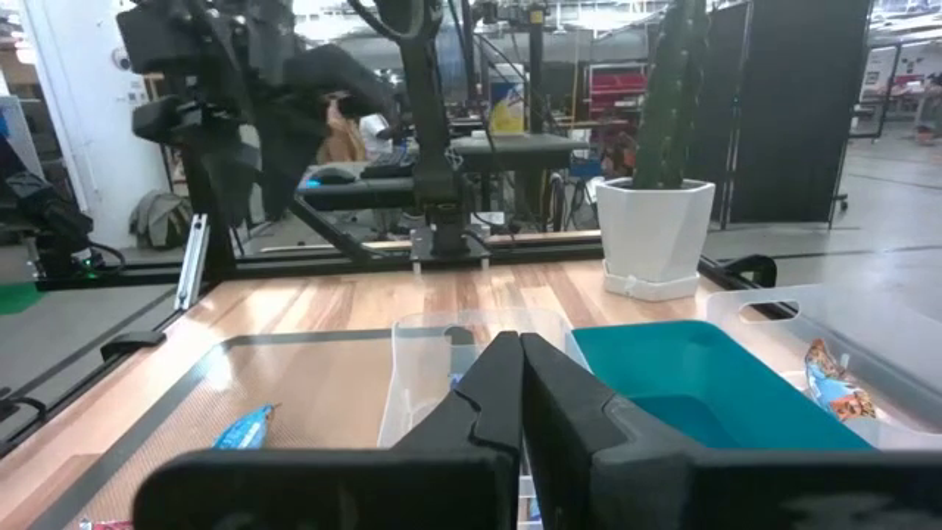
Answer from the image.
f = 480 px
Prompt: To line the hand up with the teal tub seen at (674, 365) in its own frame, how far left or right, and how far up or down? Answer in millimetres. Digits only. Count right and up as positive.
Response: 163, -166

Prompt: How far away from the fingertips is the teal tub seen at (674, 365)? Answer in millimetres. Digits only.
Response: 345

